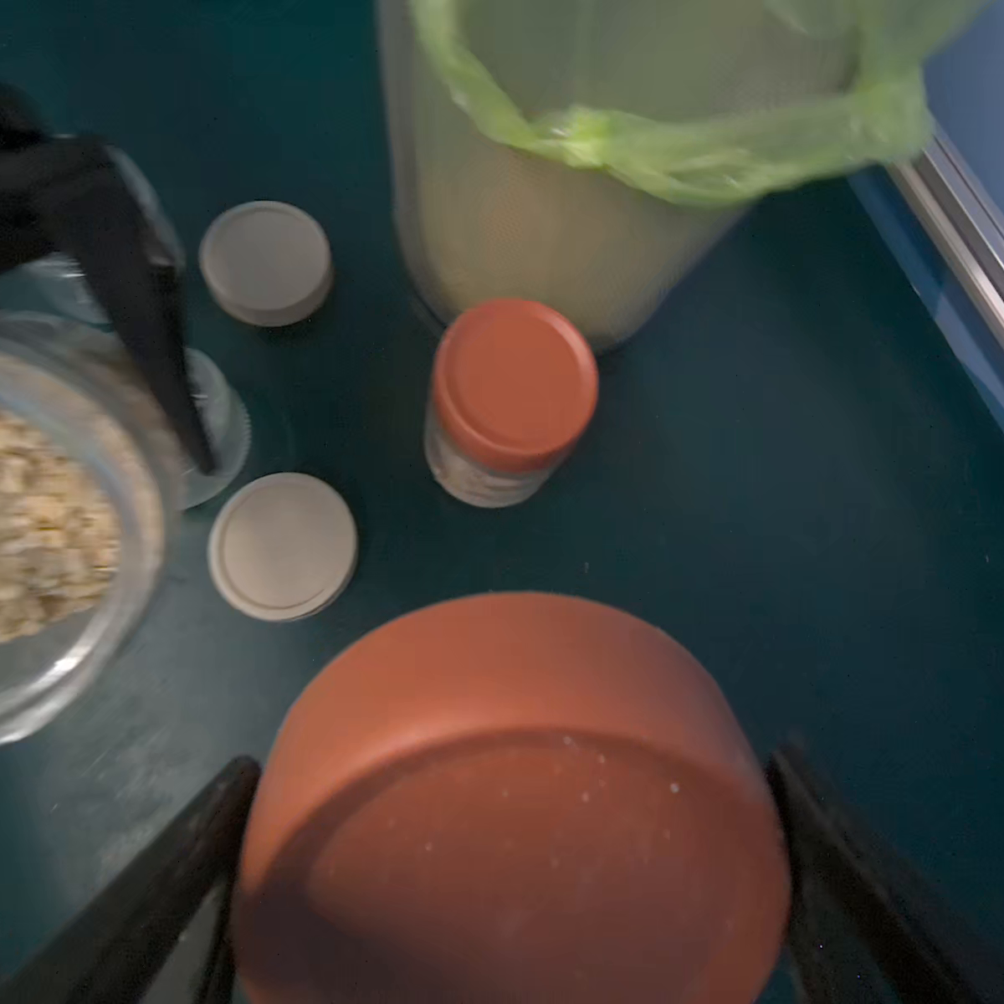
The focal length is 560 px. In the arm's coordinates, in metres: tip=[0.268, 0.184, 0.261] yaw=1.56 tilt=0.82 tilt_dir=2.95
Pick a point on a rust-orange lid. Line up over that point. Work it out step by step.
Rust-orange lid: pixel (511, 835)
Where the gripper would land: (499, 791)
Error right in the picture ≈ -0.003 m
Error up in the picture ≈ -0.002 m
Picture right, in the arm's axes = (cos(yaw), sin(yaw)) = (cos(1.56), sin(1.56)) = (0.011, 1.000)
Picture up, in the arm's axes = (-sin(yaw), cos(yaw)) = (-1.000, 0.011)
Move = error right · picture right + error up · picture up = -0.003 · (0.011, 1.000) + (-0.002) · (-1.000, 0.011) = (0.002, -0.003) m
New position = tip + move = (0.268, 0.184) + (0.002, -0.003) = (0.270, 0.181) m
Distance to move = √(0.002² + (-0.003)²) = 0.004 m
Already lined up (within 0.02 m)? 0.004 < 0.02, so yes
